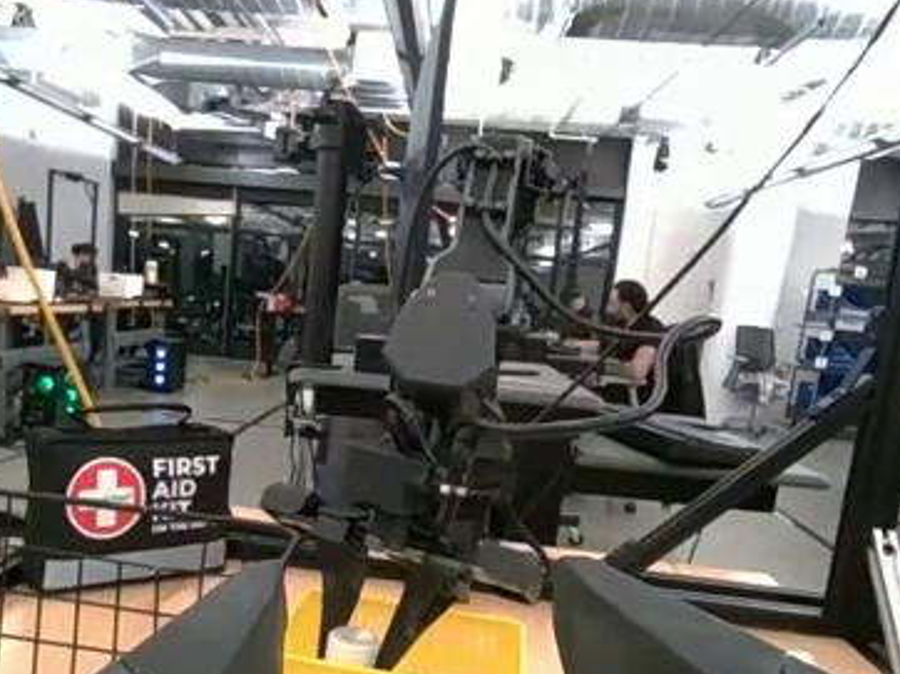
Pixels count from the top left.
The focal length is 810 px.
What's the distance from the claw tips to the bottle at (351,645) in centimetres? -> From the fingertips, the distance to the bottle at (351,645) comes to 39.4 centimetres.
